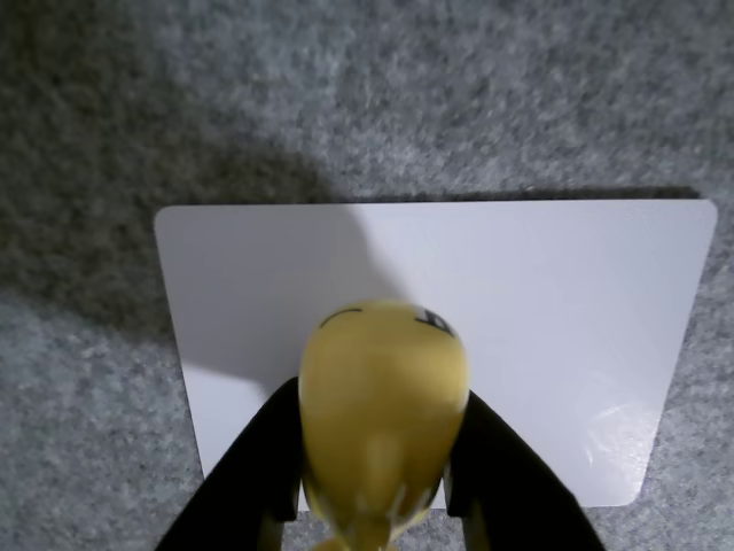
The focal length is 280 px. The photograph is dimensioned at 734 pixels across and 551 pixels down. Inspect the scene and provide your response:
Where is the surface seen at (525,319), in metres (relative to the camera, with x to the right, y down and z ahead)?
(0.073, 0.019, 0.124)

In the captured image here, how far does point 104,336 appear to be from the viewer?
132 mm

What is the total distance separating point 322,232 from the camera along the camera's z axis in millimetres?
116

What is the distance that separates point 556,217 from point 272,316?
12.6 cm

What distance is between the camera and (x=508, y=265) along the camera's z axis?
0.385 feet

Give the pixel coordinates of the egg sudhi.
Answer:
(383, 402)

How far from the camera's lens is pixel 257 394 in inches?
5.47

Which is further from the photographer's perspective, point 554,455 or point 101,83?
point 554,455

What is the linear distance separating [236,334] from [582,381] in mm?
162

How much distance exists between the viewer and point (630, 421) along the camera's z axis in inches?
5.38

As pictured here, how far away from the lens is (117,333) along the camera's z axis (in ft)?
0.431

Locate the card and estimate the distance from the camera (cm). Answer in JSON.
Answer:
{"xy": [551, 343], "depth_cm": 12.7}

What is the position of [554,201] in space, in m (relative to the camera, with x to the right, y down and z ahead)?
(0.077, -0.029, 0.111)

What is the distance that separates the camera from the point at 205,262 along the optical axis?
0.120 meters

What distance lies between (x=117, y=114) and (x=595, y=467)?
27.0 centimetres

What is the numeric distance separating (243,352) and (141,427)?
77mm

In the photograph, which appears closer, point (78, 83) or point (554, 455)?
point (78, 83)

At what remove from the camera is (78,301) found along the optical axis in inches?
4.99
